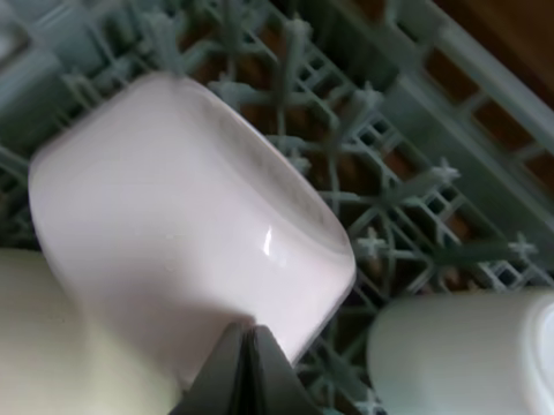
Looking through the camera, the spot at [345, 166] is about 280 mm away.
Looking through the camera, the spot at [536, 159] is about 218 mm away.
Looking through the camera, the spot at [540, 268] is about 270 mm away.
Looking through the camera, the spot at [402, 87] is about 242 mm away.
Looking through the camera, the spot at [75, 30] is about 220 mm away.
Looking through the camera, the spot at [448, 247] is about 265 mm away.
